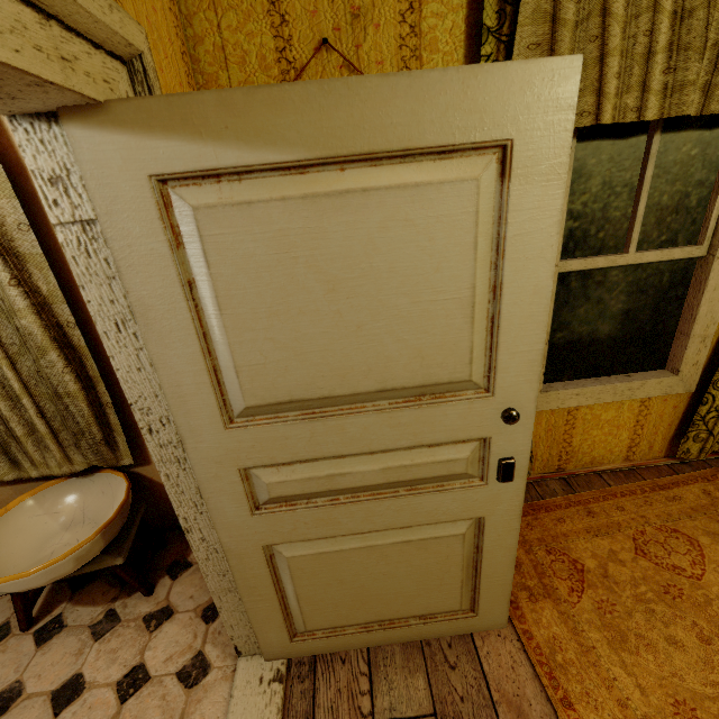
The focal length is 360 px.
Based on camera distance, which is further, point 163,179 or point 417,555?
point 417,555

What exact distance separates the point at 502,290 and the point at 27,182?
1957mm

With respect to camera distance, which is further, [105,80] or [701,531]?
[701,531]

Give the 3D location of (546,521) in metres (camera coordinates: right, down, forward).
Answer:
(1.12, 0.97, 2.15)

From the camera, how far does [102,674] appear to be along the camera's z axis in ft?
5.46

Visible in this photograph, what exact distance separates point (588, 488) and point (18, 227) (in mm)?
3352

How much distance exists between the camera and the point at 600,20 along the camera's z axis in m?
1.30

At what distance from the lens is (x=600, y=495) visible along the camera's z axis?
2.28m

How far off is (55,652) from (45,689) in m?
0.16

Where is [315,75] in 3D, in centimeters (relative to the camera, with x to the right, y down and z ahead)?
(-18, -114, 144)

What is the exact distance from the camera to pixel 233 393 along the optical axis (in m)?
1.06

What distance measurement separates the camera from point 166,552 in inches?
87.7

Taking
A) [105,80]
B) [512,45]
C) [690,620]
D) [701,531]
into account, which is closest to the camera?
[105,80]

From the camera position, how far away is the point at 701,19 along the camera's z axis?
1.32 m

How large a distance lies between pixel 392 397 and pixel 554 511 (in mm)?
1752

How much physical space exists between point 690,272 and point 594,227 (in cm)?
68

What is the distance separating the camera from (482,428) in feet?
3.83

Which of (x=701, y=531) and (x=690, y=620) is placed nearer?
(x=690, y=620)

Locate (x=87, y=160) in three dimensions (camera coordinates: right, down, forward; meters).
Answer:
(-0.59, -0.43, 0.78)

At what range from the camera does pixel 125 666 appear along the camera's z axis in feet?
5.52

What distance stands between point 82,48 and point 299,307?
2.13ft

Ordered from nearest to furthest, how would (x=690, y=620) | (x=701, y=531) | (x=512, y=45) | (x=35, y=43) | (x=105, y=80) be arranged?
(x=35, y=43) < (x=105, y=80) < (x=512, y=45) < (x=690, y=620) < (x=701, y=531)

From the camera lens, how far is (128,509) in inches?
75.7
